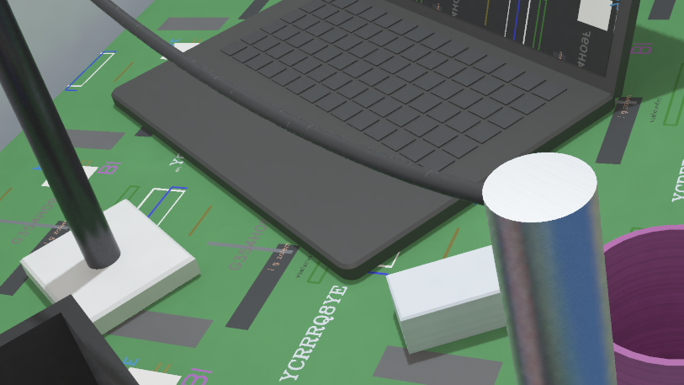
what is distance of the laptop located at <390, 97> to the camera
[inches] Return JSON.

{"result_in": 28.4}

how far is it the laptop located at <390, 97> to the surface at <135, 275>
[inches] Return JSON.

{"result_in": 8.4}

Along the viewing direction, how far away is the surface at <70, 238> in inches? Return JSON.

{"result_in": 26.3}

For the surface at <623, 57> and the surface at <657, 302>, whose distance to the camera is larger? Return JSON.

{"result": "surface at <623, 57>"}

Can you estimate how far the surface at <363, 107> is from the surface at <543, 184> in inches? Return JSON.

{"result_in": 20.2}

